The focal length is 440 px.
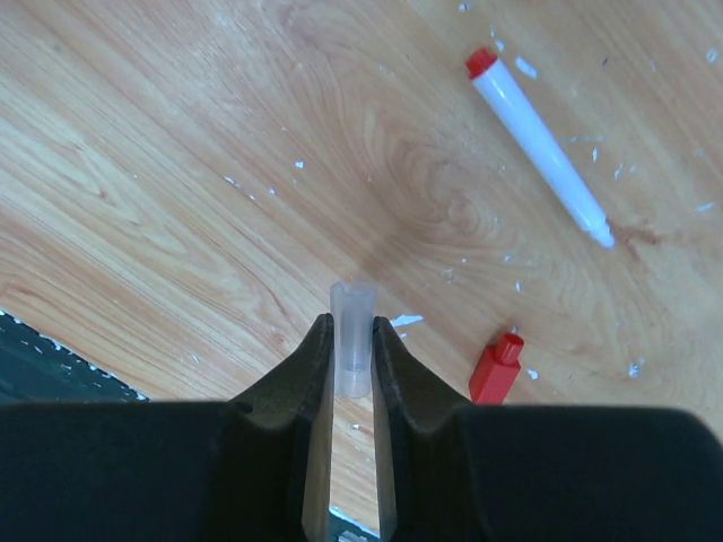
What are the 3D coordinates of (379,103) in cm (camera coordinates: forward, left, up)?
(14.1, -0.7, 5.3)

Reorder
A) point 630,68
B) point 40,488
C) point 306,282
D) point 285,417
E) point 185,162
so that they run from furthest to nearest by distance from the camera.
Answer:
point 306,282
point 185,162
point 630,68
point 285,417
point 40,488

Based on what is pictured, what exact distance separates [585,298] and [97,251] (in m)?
0.194

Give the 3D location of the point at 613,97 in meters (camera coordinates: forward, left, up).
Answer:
(0.137, -0.081, 0.054)

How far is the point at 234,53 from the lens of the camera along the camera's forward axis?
0.136 m

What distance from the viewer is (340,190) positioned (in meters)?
0.156

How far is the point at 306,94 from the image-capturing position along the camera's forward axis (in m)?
0.141

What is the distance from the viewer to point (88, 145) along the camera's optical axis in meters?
0.152

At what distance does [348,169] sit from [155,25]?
7.4 cm

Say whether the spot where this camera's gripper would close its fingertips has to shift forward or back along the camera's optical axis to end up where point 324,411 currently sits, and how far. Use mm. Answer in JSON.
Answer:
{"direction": "back", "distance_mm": 60}

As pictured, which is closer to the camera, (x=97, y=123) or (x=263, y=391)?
(x=263, y=391)

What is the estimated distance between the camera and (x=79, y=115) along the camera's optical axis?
14.8 cm

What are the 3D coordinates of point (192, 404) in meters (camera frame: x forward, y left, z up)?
(0.035, 0.013, -0.011)

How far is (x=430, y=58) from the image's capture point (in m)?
0.134

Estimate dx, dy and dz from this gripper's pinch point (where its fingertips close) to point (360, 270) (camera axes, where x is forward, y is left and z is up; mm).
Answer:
(22, -7, 19)

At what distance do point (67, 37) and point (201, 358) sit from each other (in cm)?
13.0

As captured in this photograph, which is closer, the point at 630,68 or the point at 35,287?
the point at 630,68

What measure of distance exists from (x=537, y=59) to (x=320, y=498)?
134 mm

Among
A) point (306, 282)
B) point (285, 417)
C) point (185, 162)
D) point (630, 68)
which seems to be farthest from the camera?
point (306, 282)

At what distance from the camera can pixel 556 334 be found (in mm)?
181

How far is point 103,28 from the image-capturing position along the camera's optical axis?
13.4cm

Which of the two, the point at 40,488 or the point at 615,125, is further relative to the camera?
the point at 615,125

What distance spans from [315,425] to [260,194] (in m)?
0.105

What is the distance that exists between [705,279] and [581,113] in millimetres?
86

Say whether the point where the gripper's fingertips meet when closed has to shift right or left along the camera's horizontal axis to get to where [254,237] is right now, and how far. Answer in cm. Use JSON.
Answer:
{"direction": "left", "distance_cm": 3.3}

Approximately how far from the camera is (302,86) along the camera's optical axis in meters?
0.140

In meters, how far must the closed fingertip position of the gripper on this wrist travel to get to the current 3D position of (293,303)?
0.037
